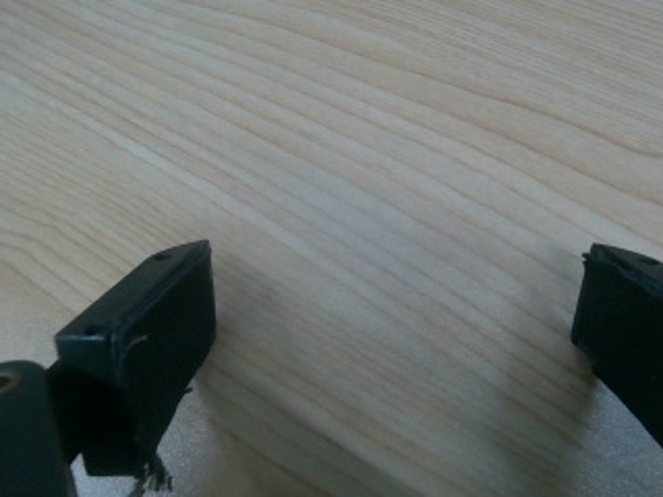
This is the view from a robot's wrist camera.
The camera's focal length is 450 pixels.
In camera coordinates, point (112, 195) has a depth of 4.8 inches.
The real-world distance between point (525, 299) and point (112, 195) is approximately 4.3 inches.
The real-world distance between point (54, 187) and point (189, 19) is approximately 2.9 inches.
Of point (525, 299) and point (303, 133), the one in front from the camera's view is point (525, 299).
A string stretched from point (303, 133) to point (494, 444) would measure 3.6 inches.
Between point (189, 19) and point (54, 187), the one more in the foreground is point (54, 187).
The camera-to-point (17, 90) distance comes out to 5.5 inches.
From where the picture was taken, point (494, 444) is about 3.6 inches away.
